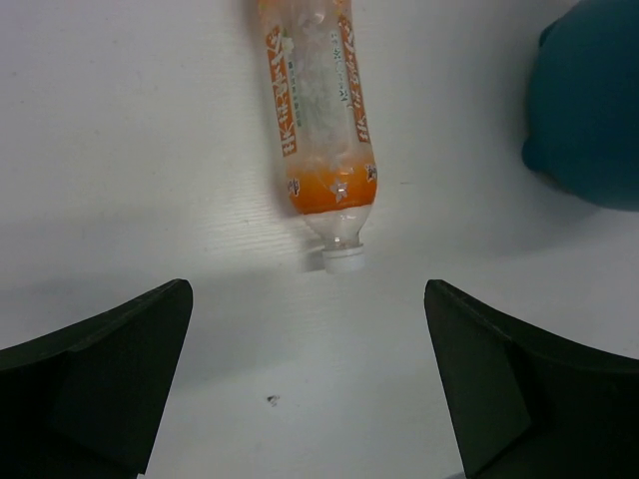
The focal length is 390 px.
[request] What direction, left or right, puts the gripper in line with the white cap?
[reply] With respect to the fingers, the white cap is located on the right.
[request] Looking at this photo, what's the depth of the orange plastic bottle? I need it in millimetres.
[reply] The picture puts the orange plastic bottle at a depth of 247 mm.
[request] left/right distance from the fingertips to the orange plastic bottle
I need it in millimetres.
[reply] The TCP must translate sideways to align with the orange plastic bottle, by 5 mm to the right.
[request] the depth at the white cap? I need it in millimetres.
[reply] The picture puts the white cap at a depth of 270 mm.
